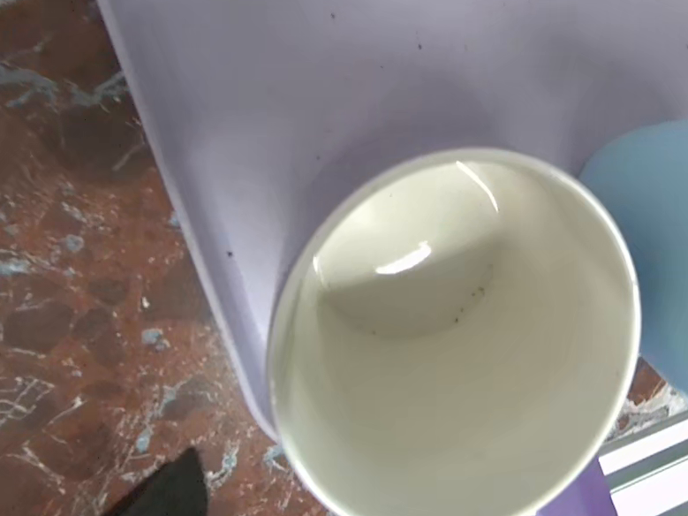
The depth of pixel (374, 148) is 0.207 meters.
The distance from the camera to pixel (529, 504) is 0.145 meters.
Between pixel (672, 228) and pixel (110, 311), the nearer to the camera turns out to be pixel (672, 228).
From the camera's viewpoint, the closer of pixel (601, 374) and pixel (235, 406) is pixel (601, 374).
